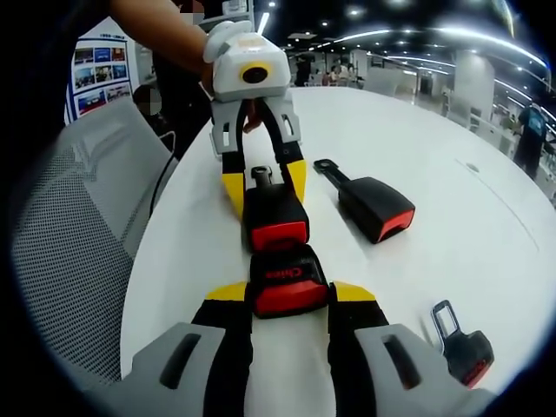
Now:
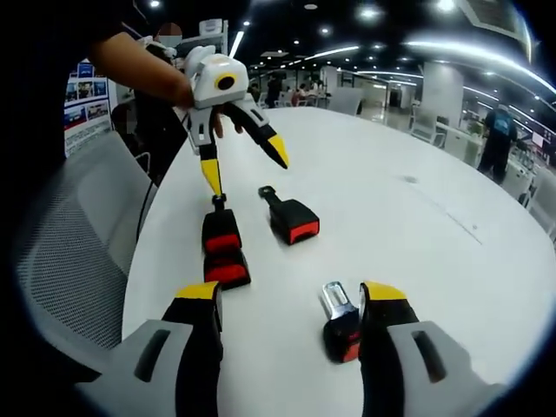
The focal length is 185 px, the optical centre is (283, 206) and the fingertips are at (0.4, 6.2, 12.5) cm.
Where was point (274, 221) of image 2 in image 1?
[347, 207]
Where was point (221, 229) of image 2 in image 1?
[277, 213]
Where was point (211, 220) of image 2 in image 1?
[256, 199]
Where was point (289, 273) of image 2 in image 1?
[377, 282]
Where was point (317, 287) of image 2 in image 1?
[417, 308]
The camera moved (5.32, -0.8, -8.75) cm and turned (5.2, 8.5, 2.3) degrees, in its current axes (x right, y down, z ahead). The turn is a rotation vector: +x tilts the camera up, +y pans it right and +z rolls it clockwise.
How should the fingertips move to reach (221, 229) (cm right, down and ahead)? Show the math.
In image 1: (277, 213)
Lens distortion: too large to triangulate
Estimated depth ≈ 22.7 cm
Right of the camera ≈ -8.0 cm
Down from the camera ≈ 3.0 cm
From the fingertips = (right, down, depth) − fingertips = (-8.0, 3.0, 22.7) − (0.4, 6.2, 12.5) = (-8.4, -3.2, 10.2) cm
Between the fingers? no
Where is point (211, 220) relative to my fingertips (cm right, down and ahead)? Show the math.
In image 1: (256, 199)
Lens distortion: too large to triangulate
Estimated depth ≈ 24.9 cm
Right of the camera ≈ -10.3 cm
Down from the camera ≈ 2.0 cm
From the fingertips = (right, down, depth) − fingertips = (-10.3, 2.0, 24.9) − (0.4, 6.2, 12.5) = (-10.7, -4.2, 12.4) cm
Between the fingers? no
